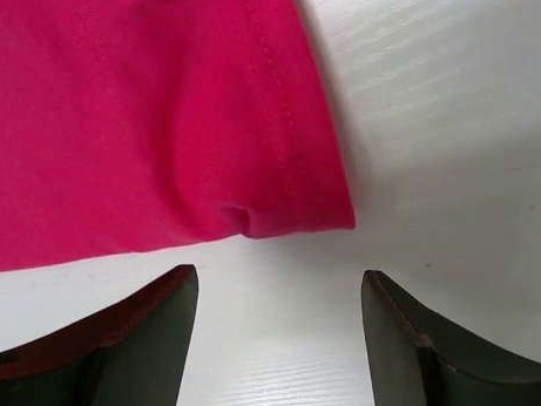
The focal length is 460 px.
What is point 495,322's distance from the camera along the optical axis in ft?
0.55

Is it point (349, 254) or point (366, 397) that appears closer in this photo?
point (349, 254)

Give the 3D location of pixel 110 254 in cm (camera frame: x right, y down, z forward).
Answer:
(-7.5, 2.4, 22.0)

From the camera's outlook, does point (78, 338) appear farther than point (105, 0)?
No

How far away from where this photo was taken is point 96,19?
164mm

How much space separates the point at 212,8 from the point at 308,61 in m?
0.03

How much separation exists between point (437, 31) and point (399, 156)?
4.0 cm

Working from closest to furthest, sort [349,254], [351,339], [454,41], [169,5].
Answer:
[454,41], [169,5], [349,254], [351,339]

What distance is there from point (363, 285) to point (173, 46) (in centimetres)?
10.1

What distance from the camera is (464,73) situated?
13.2 cm

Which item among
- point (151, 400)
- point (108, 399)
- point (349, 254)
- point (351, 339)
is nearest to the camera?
point (108, 399)

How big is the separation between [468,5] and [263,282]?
0.421 ft

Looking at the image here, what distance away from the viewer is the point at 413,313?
3.97 inches

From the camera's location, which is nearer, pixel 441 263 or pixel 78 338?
pixel 78 338

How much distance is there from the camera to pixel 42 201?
215 millimetres

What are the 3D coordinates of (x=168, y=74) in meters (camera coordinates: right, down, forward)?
(-0.035, -0.044, 0.164)

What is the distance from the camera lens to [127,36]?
163 millimetres

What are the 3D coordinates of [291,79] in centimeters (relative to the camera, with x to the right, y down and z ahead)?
(0.7, -3.9, 14.9)

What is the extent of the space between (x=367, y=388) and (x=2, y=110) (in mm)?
201

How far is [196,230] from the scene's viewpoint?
19.1cm

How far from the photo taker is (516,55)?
0.12 m

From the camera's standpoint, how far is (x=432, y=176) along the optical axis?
0.15m

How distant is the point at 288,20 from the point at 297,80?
0.02 metres
